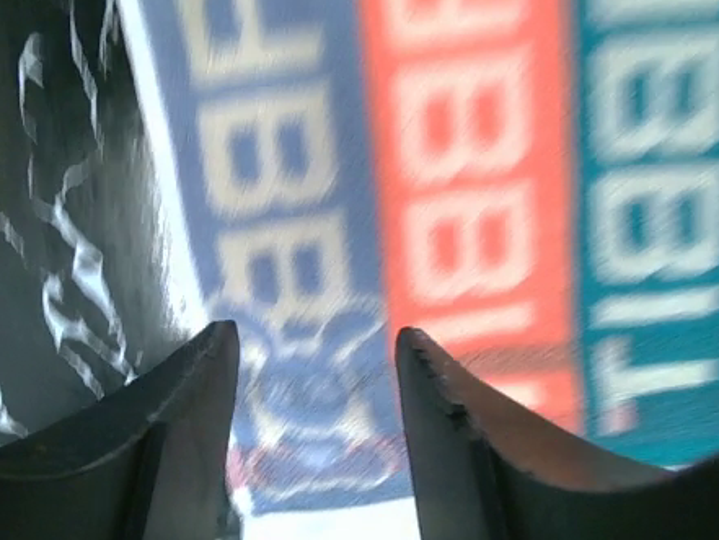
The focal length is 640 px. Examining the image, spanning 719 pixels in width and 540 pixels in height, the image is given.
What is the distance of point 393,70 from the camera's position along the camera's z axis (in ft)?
0.618

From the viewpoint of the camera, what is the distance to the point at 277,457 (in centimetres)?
23.2

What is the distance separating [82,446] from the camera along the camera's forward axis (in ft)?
0.247

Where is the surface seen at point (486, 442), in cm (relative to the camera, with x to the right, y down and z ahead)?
(1.6, 2.2, 8.2)

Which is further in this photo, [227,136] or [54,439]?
[227,136]

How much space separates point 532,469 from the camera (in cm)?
7.1

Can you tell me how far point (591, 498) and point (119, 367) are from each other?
0.203m

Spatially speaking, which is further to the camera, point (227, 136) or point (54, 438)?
point (227, 136)

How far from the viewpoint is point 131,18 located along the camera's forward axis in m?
0.183

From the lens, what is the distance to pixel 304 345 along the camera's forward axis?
220 millimetres

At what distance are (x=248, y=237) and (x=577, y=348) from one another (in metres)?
0.116

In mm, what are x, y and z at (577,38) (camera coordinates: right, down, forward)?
(64, -68, 189)

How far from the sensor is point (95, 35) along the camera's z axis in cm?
18.8

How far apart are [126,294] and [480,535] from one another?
0.554 feet

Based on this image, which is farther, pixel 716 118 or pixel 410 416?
pixel 716 118

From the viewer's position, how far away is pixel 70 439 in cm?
7.7

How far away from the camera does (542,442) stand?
0.083 metres

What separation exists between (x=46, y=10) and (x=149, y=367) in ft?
0.395

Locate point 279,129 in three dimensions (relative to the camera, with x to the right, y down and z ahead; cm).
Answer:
(-2.5, -4.3, 19.5)

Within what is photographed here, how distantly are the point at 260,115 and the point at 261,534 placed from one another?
156 millimetres

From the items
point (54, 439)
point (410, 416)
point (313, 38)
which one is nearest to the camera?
point (54, 439)

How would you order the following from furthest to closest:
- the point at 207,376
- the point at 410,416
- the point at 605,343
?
the point at 605,343 > the point at 410,416 > the point at 207,376

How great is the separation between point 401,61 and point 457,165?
0.036m
